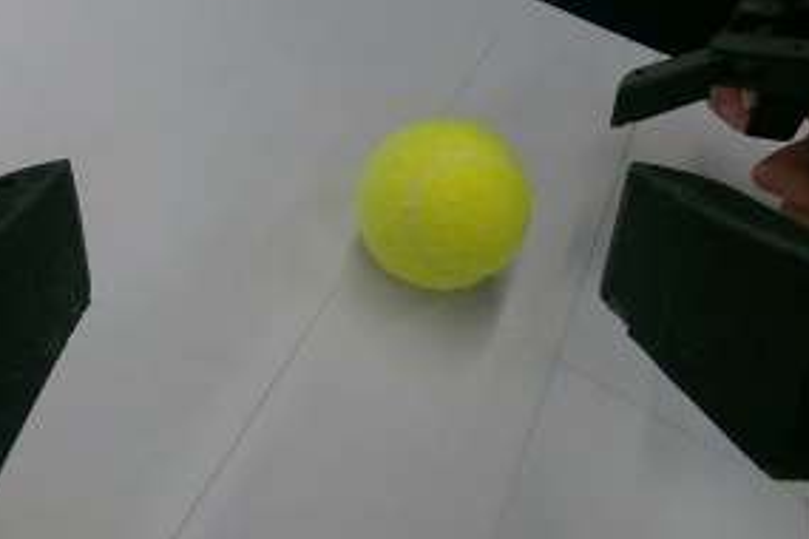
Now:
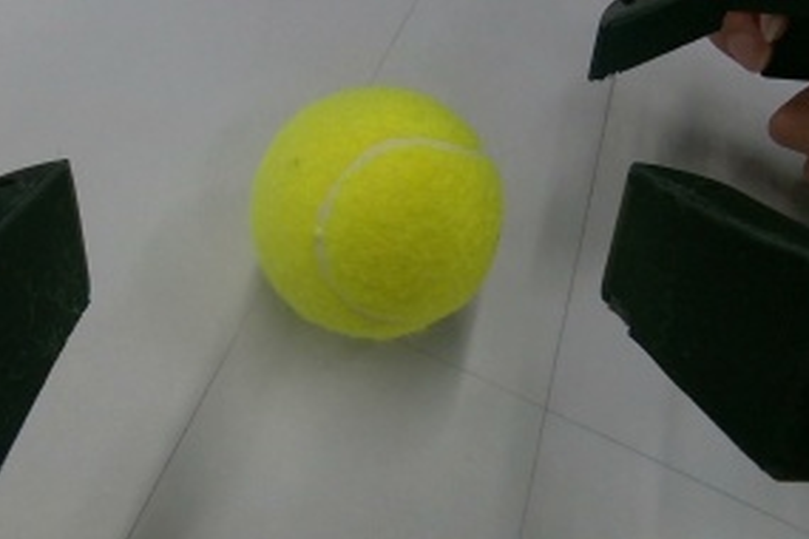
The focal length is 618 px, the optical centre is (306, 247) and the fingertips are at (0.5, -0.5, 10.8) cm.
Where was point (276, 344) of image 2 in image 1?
[367, 288]
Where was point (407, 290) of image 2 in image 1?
[463, 248]
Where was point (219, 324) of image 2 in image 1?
[327, 273]
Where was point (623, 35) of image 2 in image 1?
[636, 96]
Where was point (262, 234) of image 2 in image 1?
[367, 208]
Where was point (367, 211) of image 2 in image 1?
[441, 193]
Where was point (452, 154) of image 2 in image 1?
[498, 163]
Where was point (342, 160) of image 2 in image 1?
[426, 161]
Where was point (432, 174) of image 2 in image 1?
[485, 174]
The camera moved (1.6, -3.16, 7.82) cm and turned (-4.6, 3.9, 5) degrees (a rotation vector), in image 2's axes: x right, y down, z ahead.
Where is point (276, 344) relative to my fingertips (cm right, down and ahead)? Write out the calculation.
Match in image 1: (367, 288)
Lens distortion: small
With the camera's turn undone = (367, 288) rotated by (4.6, -3.9, -5) degrees = (326, 235)
Shift in y = 235 - 344 = -109 px
Pixels from centre = 235 - 247 = -12 px
Depth = (focal length * move down - pixels from centre * move ahead) / shift = (618 * (-3.16) - (-12) * 7.82) / (-109) = (-1952.88 - (-93.84)) / (-109) = -1859.04 / (-109) = 17.1 cm
Right of the camera = (x - centre x) * depth / focal length = (276 - 306) * 17.1 / 618 = -0.8 cm
Down from the camera = (y - centre y) * depth / focal length = (344 - 247) * 17.1 / 618 = 2.7 cm
Offset = (right, down, depth) - fingertips = (-0.8, 2.7, 17.1) - (0.5, -0.5, 10.8) = (-1.3, 3.2, 6.3) cm
Between the fingers? no
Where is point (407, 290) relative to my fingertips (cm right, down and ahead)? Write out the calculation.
Match in image 1: (463, 248)
Lens distortion: small
With the camera's turn undone = (463, 248) rotated by (4.6, -3.9, -5) degrees = (417, 187)
Shift in y = 187 - 290 = -103 px
Pixels from centre = 187 - 247 = -60 px
Depth = (focal length * move down - pixels from centre * move ahead) / shift = (618 * (-3.16) - (-60) * 7.82) / (-103) = (-1952.88 - (-469.2)) / (-103) = -1483.68 / (-103) = 14.4 cm
Right of the camera = (x - centre x) * depth / focal length = (407 - 306) * 14.4 / 618 = 2.4 cm
Down from the camera = (y - centre y) * depth / focal length = (290 - 247) * 14.4 / 618 = 1.0 cm
Offset = (right, down, depth) - fingertips = (2.4, 1.0, 14.4) - (0.5, -0.5, 10.8) = (1.9, 1.5, 3.6) cm
Between the fingers? no
